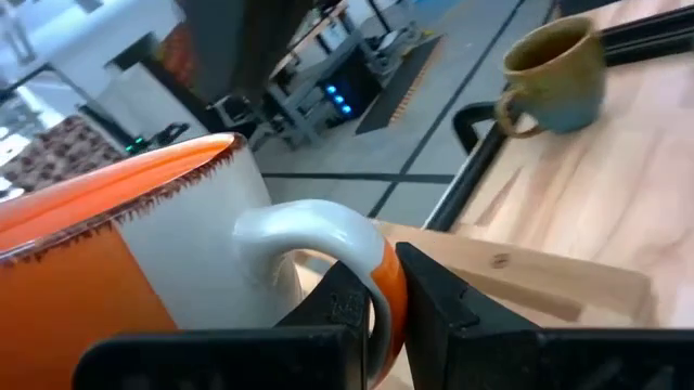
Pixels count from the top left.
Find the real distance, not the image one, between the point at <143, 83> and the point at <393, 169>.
91.4 inches
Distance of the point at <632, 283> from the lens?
5.4 inches
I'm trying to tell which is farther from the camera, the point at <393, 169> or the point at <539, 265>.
the point at <393, 169>
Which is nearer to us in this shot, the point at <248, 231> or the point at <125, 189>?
the point at <248, 231>
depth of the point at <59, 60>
116.8 inches
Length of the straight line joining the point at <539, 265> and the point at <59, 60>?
157.6 inches
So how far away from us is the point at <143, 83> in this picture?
117.0 inches
